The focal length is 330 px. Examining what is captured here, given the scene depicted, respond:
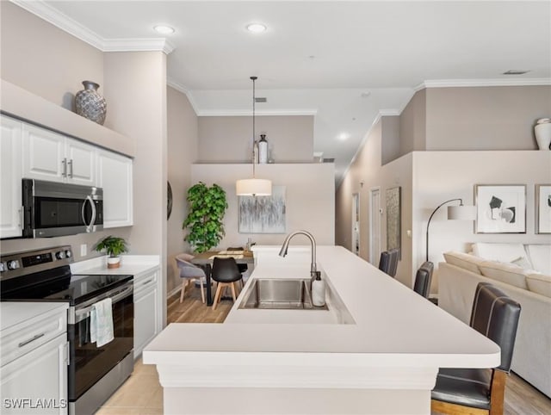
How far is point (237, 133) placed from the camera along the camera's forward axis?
6.71m

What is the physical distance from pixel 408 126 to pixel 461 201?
6.00 ft

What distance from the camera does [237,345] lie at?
1.02 metres

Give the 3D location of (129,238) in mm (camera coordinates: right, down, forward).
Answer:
(-1559, 326, 3525)

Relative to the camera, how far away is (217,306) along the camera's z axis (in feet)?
15.6

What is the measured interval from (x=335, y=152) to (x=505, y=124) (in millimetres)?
4747

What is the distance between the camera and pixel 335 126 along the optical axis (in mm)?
7473

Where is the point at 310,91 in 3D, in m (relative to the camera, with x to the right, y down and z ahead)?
(0.62, -2.05, 5.84)

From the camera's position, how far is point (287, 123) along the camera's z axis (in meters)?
6.64

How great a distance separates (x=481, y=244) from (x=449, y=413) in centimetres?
405

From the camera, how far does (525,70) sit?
15.4 feet

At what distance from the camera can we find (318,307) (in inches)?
81.9

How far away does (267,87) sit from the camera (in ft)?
17.5

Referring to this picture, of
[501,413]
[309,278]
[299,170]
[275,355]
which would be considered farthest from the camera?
[299,170]

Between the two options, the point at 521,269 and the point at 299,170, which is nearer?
the point at 521,269

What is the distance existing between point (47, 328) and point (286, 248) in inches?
58.2

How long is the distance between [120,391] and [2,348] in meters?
1.22

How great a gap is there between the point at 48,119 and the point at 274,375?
2.32 m

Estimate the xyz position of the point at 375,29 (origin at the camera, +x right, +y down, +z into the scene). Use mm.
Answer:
(1031, -1828, 3395)

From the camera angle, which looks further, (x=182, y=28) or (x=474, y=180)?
(x=474, y=180)

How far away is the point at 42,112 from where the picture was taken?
2.24 m

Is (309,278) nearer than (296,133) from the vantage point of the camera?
Yes

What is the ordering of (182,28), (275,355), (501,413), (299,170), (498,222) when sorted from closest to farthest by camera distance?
(275,355)
(501,413)
(182,28)
(498,222)
(299,170)
